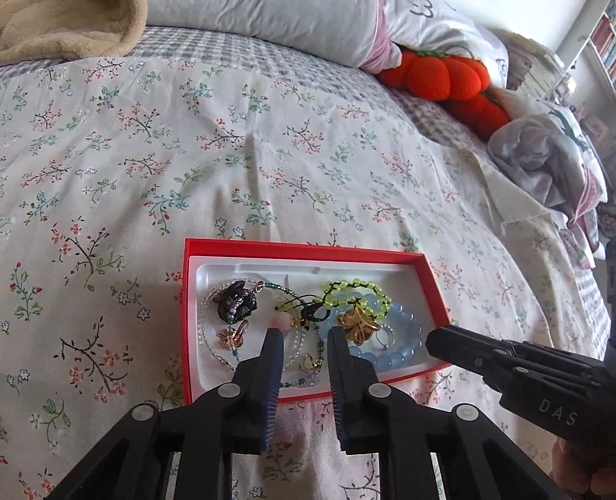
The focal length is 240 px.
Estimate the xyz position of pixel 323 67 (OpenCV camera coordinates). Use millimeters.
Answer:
(33, -427, 520)

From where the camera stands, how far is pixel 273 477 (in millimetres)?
143

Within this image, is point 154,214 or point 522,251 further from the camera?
point 522,251

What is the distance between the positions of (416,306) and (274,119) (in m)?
0.296

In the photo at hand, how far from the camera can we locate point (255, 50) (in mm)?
450

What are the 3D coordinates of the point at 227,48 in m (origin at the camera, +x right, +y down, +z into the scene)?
(-0.150, -0.389, 0.397)

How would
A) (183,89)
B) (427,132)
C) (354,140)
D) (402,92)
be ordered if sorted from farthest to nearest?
1. (402,92)
2. (427,132)
3. (354,140)
4. (183,89)

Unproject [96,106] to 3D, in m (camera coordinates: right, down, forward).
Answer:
(-0.286, -0.206, 0.256)

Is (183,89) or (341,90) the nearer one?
(183,89)

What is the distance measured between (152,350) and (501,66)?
3.907 feet

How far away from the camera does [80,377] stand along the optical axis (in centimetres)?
12.4

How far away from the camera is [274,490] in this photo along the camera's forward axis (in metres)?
0.138

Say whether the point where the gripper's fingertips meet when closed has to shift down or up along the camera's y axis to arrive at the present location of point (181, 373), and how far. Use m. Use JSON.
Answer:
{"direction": "down", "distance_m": 0.040}

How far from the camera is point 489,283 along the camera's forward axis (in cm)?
32.5

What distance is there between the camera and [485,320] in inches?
11.24

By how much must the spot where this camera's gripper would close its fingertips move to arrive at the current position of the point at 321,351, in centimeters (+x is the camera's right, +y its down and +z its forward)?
(0.8, 2.1, 3.4)

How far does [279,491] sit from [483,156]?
700 mm

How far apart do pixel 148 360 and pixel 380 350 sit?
15.3 centimetres

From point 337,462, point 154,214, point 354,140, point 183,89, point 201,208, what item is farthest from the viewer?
point 354,140

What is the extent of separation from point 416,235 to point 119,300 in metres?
0.307

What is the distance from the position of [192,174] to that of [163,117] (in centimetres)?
12.5

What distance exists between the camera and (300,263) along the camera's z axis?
18.6 centimetres

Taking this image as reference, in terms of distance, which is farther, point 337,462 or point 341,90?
point 341,90

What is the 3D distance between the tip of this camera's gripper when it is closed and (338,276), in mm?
73

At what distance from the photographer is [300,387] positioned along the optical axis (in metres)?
0.141

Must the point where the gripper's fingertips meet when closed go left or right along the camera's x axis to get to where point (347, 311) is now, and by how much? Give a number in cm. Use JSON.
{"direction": "right", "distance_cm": 2.4}

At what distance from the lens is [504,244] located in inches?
16.56
